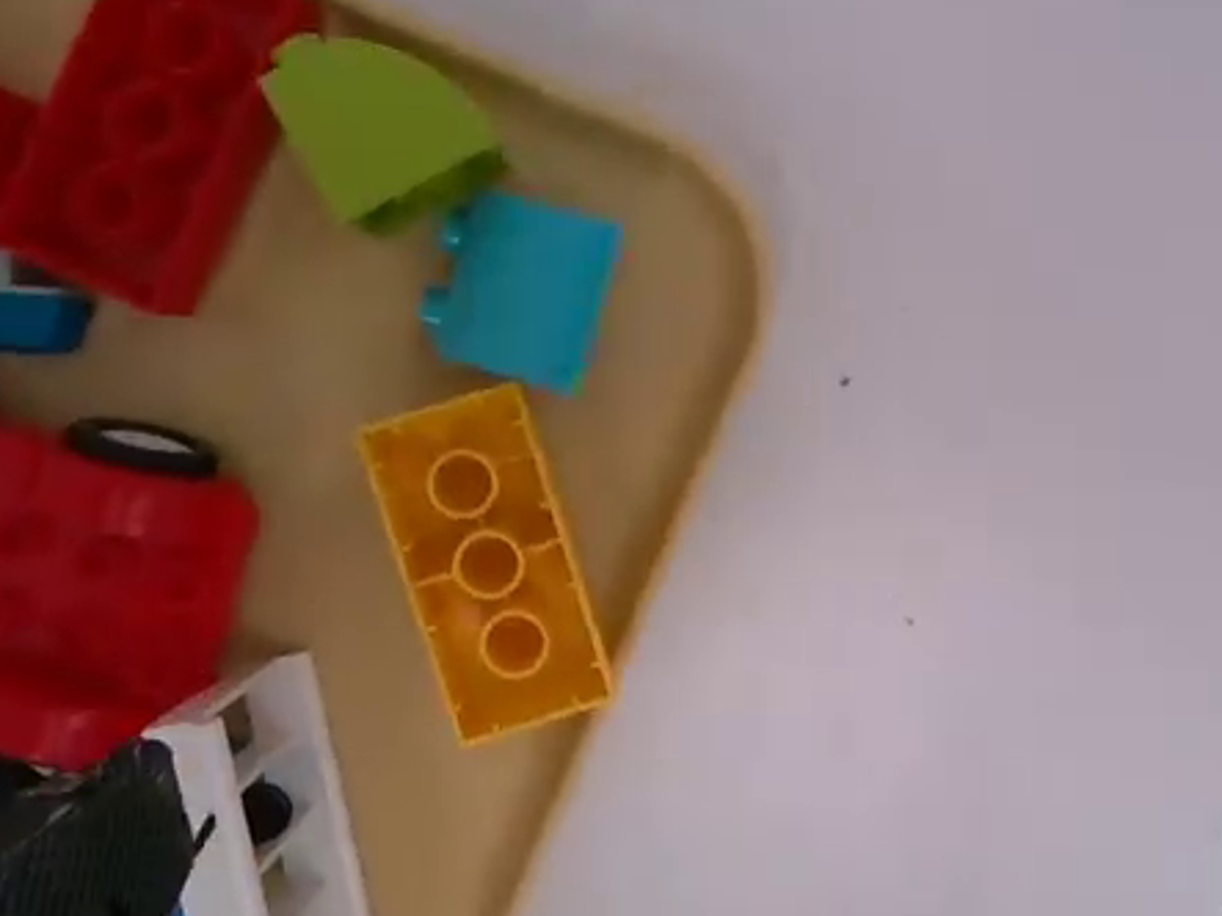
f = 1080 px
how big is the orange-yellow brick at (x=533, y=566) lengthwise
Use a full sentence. The longest measurement of the orange-yellow brick at (x=533, y=566) is around 6.5 centimetres.
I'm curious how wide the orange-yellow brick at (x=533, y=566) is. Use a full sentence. From the image, the width of the orange-yellow brick at (x=533, y=566) is estimated at 3.3 centimetres.
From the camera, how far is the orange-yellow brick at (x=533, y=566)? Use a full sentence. Seen from the camera, the orange-yellow brick at (x=533, y=566) lies at a depth of 20.9 centimetres.
